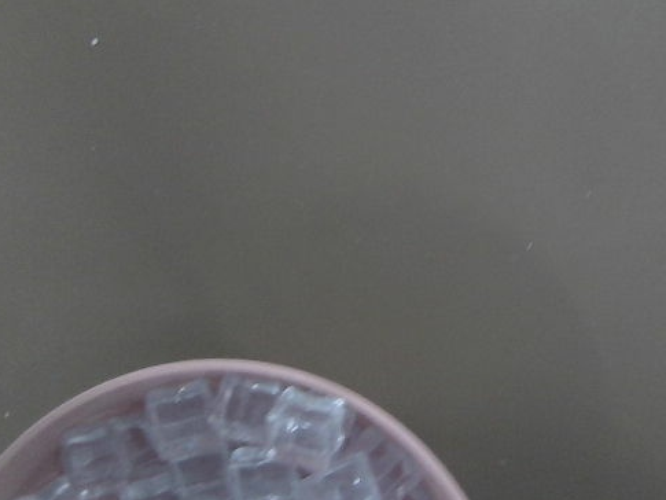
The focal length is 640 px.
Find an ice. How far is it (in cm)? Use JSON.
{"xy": [306, 422], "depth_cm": 23.2}
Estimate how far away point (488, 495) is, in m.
0.31
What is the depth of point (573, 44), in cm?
34.1
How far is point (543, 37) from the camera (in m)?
0.34
